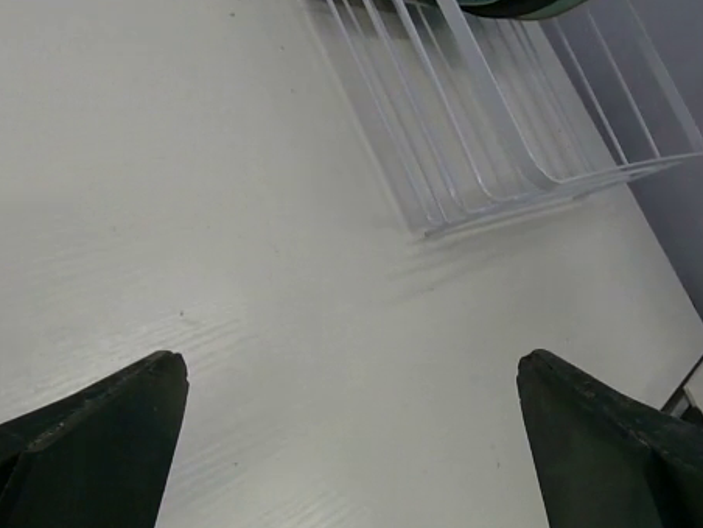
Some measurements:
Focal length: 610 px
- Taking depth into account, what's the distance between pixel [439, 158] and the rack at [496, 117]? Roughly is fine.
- 0.14 metres
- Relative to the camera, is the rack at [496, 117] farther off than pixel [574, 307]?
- no
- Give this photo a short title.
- Gripper above a clear rack
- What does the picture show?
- Two dark gripper fingers reach in from the bottom corners over a pale surface, with a clear slatted rack at the top right holding something dark and green that is mostly out of view.
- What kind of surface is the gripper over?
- A plain whitish tabletop with small specks
